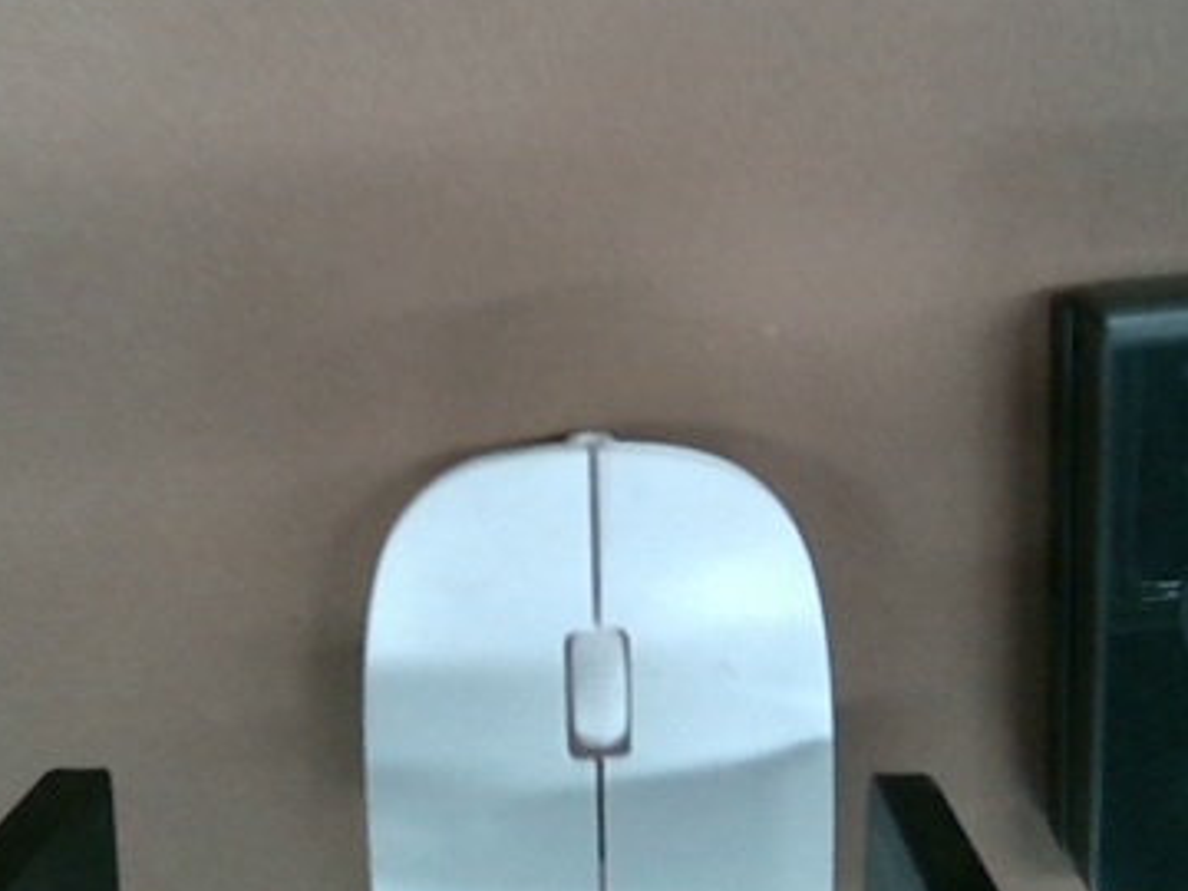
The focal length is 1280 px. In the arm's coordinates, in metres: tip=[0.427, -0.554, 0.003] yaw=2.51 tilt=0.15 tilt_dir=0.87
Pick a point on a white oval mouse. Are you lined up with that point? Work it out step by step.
White oval mouse: at (595, 648)
Spot straight below the gripper: (491, 847)
Offset right in the image ≈ 0.013 m
Offset up in the image ≈ 0.031 m
Image right, in the arm's axes = (cos(yaw), sin(yaw)) = (cos(2.51), sin(2.51)) = (-0.807, 0.590)
Image up, in the arm's axes = (-sin(yaw), cos(yaw)) = (-0.590, -0.807)
Move = offset right · image right + offset up · image up = 0.013 · (-0.807, 0.590) + 0.031 · (-0.590, -0.807) = (-0.029, -0.017) m
New position = tip + move = (0.427, -0.554) + (-0.029, -0.017) = (0.398, -0.571) m
Distance to move = √((-0.029)² + (-0.017)²) = 0.034 m
Lined up (within 0.02 m)? 0.034 ≥ 0.02, so no
